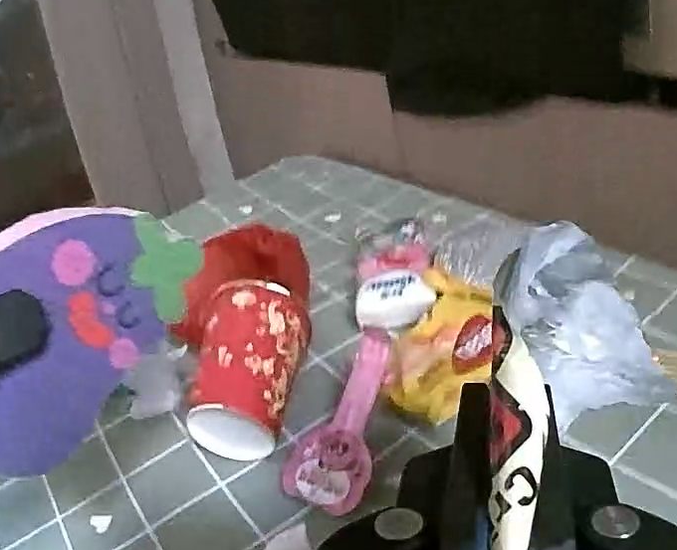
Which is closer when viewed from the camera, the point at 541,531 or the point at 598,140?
the point at 541,531

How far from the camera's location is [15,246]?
0.170m

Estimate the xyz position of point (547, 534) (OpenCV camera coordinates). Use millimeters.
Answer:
(27, 37, 78)

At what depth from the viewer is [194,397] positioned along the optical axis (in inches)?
12.56

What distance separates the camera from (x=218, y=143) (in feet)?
3.362

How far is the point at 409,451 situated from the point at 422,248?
17.4cm

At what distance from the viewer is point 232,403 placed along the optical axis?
30.9cm

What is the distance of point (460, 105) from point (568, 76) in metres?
0.126

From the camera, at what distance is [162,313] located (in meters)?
0.214

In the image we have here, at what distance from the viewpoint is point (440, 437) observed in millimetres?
313

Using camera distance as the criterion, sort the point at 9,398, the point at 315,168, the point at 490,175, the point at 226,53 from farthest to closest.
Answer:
the point at 226,53 → the point at 315,168 → the point at 490,175 → the point at 9,398

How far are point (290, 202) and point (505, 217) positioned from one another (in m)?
0.225

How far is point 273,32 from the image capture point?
702 mm

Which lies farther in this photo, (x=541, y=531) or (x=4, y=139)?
(x=4, y=139)

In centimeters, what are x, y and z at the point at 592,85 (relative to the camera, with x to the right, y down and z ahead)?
(16.5, -12.8, 36.8)

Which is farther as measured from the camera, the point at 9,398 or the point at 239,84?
the point at 239,84

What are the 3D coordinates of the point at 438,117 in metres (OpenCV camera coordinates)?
(0.087, -0.141, 0.532)

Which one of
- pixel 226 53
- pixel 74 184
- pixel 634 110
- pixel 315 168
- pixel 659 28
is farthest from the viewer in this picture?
pixel 74 184

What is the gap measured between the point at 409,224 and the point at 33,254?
0.337m

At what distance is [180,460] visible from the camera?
1.122 feet

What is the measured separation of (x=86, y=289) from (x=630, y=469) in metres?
0.247

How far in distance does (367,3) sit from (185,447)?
0.406 m

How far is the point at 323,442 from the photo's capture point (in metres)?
0.302
